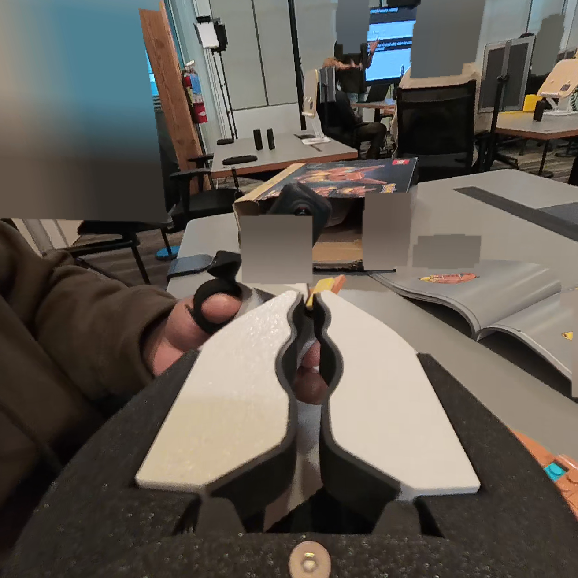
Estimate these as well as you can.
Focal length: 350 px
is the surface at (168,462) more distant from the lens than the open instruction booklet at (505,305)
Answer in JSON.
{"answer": false}

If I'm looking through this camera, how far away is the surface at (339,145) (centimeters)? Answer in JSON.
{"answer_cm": 210.3}

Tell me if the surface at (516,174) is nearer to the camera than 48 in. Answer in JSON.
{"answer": true}

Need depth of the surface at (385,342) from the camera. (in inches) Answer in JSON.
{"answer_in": 3.8}

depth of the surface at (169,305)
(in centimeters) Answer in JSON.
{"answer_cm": 31.4}

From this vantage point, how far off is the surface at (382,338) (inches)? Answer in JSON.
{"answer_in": 3.9}

